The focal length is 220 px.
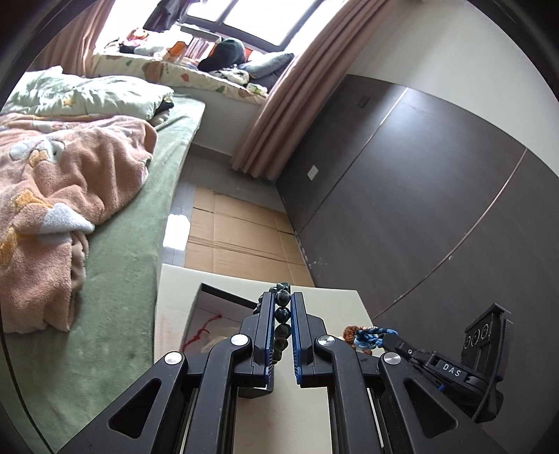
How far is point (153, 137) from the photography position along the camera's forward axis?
0.453 m

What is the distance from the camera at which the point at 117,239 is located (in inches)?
10.52

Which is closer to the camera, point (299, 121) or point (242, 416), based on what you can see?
point (242, 416)

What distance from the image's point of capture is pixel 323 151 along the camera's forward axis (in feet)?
4.454

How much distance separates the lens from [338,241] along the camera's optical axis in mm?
1081

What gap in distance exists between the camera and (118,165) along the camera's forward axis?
11.58 inches

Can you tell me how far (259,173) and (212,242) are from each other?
83.0 centimetres

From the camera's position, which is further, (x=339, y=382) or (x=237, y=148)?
(x=237, y=148)

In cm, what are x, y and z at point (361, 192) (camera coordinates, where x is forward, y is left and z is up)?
(101.0, -40.3, 25.2)

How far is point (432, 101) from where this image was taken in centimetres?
66.6

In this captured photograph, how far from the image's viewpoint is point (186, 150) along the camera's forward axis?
2.151 ft

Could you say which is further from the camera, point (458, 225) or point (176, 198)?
point (176, 198)

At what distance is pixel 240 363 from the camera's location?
68mm

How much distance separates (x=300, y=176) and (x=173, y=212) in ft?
3.063

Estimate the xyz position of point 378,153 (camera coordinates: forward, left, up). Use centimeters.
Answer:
(94.6, -49.2, 45.7)

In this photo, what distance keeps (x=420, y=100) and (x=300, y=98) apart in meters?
0.829

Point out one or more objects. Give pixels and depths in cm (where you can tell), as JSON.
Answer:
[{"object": "green bed", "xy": [132, 251], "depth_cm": 27.4}, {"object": "peach blanket", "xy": [59, 181]}, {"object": "pale pillow", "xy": [94, 96]}, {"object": "black box", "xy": [223, 296], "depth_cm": 25.9}, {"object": "red cord", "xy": [203, 329]}]

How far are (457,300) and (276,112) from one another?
1.496m
